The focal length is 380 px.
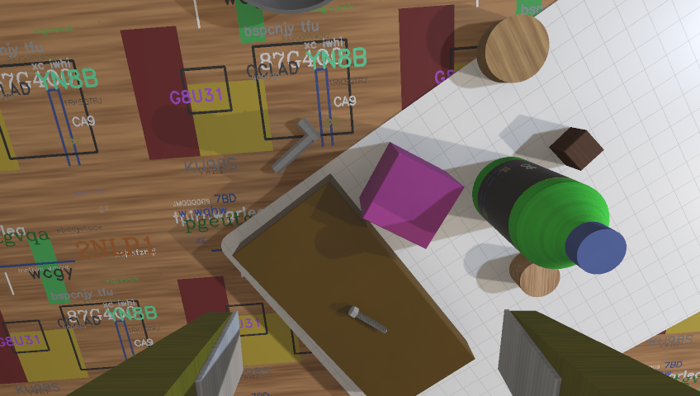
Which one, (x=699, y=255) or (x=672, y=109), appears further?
(x=699, y=255)

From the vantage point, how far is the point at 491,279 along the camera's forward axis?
38.9cm

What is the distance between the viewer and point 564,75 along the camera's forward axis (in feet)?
1.09

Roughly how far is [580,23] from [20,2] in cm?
46.4

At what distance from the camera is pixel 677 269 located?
39.0 centimetres

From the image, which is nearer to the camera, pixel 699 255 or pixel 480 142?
pixel 480 142

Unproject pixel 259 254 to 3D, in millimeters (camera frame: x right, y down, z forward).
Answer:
(-82, 51, 343)

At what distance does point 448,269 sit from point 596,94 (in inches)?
8.23

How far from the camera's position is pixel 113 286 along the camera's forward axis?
384mm

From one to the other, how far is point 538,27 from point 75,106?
396 millimetres

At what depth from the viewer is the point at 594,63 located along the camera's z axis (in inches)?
13.01

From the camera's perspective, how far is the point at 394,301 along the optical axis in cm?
35.9

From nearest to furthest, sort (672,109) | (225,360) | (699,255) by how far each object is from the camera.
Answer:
(225,360) → (672,109) → (699,255)

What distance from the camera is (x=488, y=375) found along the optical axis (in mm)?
424

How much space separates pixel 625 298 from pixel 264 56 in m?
0.43

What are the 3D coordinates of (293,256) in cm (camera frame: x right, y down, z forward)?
(-5.1, 5.3, 34.4)

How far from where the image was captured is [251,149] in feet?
1.14
